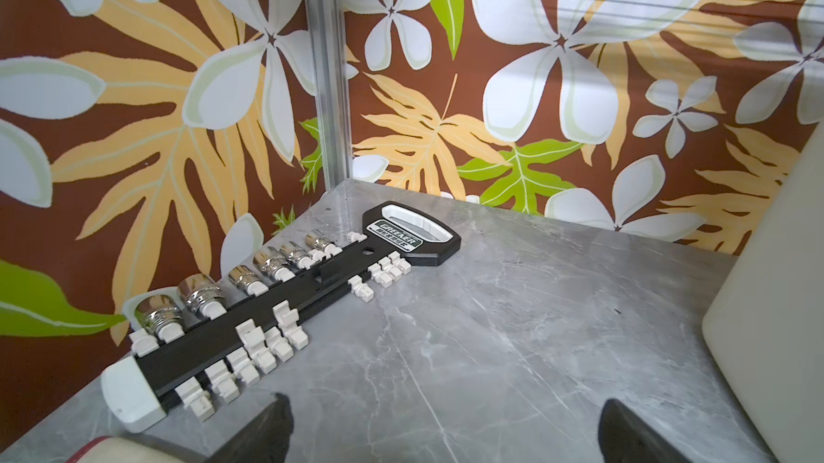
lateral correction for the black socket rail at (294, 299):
Left by 13 cm.
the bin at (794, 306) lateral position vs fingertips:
Right by 24 cm.
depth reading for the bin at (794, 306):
21 cm.
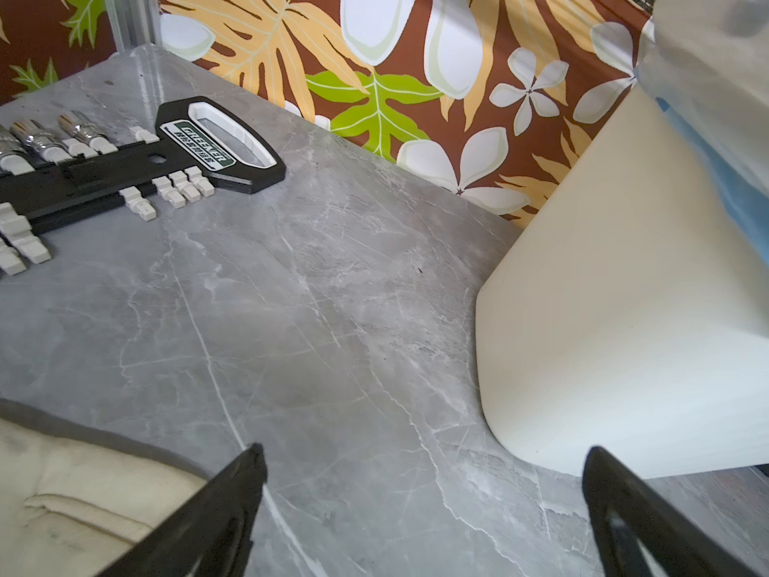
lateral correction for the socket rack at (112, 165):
Left by 26 cm.
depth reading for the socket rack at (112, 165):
27 cm.
